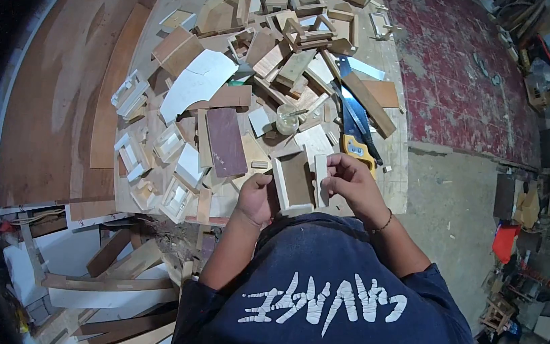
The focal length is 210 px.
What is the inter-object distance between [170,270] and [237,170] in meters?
1.360

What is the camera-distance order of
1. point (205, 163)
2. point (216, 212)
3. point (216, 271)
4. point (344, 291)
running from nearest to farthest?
point (344, 291), point (216, 271), point (205, 163), point (216, 212)

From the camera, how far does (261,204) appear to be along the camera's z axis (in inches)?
15.35

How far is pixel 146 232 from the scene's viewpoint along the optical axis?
140.5 cm

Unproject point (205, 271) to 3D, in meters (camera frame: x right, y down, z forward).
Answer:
(-0.151, 0.204, 0.383)

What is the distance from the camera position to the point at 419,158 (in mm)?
1279

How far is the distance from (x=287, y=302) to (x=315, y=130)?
1.704ft

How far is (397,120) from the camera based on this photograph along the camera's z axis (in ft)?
2.011

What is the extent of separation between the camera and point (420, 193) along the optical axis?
1.291 metres

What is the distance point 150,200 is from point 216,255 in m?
0.395

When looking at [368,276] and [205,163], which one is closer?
[368,276]

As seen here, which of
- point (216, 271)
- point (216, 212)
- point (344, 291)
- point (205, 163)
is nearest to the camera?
point (344, 291)

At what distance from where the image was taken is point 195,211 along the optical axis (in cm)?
65.6

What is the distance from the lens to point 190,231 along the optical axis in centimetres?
142.6

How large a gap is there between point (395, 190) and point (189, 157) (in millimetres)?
685

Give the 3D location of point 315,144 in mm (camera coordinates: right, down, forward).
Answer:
(125, -84, 628)

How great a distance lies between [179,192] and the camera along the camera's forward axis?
25.07 inches

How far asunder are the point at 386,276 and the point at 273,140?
1.656 ft

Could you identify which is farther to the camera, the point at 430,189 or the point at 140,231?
the point at 140,231

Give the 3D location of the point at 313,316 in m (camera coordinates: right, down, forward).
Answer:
(0.039, 0.159, 0.186)

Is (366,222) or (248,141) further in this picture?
(248,141)

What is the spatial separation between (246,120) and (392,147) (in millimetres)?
489

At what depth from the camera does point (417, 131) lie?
1.176 metres
